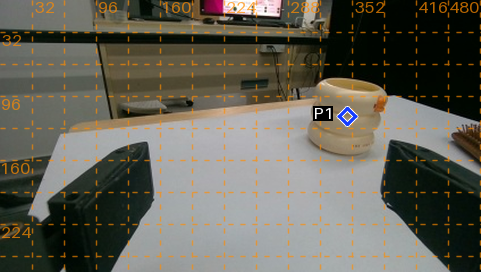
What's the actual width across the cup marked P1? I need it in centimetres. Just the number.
9.9
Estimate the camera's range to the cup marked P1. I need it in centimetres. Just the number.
34.5
